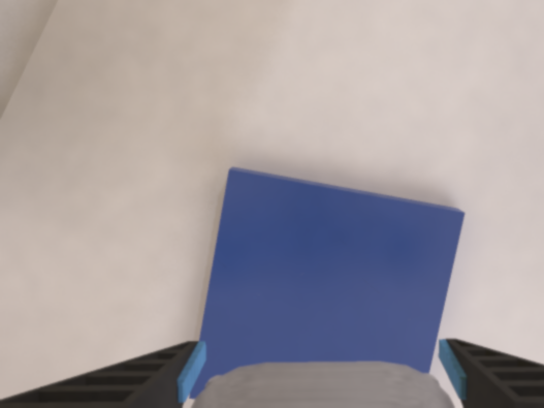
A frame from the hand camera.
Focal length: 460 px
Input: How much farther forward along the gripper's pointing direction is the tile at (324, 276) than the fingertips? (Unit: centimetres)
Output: Estimated 3 centimetres.
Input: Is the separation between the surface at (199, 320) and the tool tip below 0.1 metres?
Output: yes
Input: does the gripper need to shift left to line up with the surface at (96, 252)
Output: yes
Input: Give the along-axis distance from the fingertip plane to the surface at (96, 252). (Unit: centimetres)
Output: 4 centimetres more.
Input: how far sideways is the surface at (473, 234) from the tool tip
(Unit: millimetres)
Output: For the surface at (473, 234): 55 millimetres to the right.
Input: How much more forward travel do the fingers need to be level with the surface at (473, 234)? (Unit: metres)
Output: About 0.04 metres.
